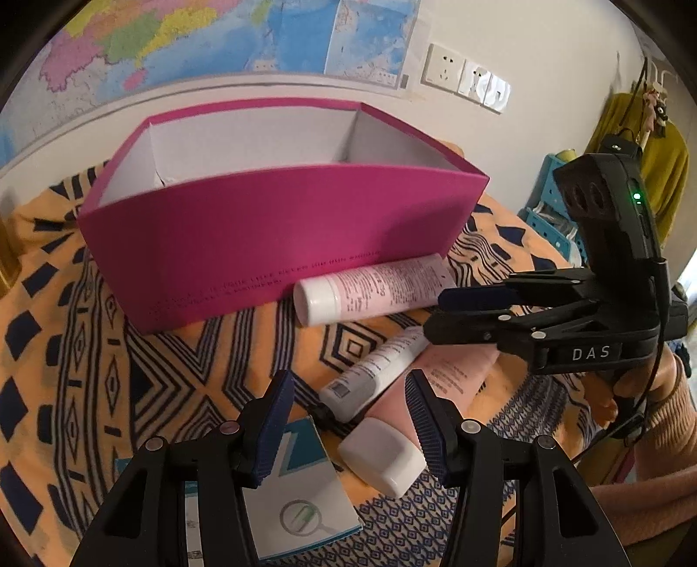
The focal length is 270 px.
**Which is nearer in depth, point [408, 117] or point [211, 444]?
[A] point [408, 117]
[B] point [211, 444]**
B

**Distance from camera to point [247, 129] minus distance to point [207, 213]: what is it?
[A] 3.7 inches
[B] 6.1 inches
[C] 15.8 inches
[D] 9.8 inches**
B

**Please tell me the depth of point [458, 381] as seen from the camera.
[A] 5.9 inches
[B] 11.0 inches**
A

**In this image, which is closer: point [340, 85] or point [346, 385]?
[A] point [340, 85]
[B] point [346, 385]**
B

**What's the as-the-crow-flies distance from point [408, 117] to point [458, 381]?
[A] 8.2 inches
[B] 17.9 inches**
B

